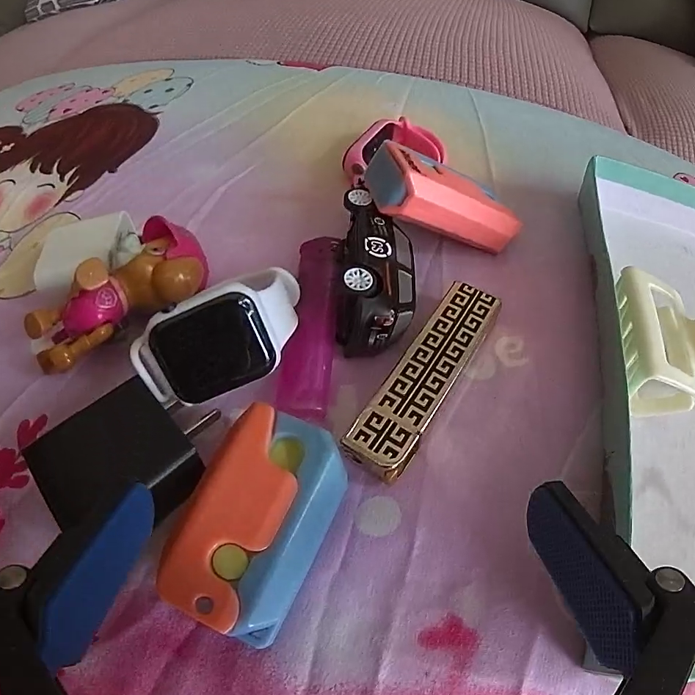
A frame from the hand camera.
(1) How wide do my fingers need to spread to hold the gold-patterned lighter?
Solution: 2.0 centimetres.
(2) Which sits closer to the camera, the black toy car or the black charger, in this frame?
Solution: The black charger.
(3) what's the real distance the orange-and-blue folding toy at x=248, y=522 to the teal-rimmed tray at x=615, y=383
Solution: 12.8 centimetres.
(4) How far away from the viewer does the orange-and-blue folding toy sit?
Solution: 12.0 centimetres.
